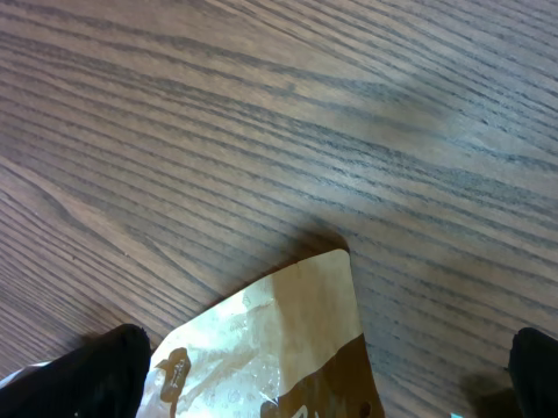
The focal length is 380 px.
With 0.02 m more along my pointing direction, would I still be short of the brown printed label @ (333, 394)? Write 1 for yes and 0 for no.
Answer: 1
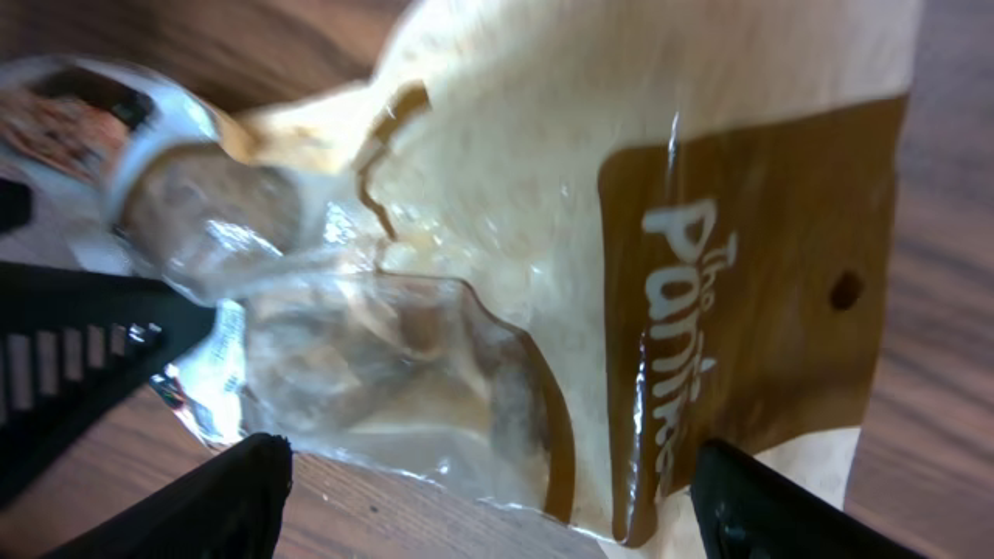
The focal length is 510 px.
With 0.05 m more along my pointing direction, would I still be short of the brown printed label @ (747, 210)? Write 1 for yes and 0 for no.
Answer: 0
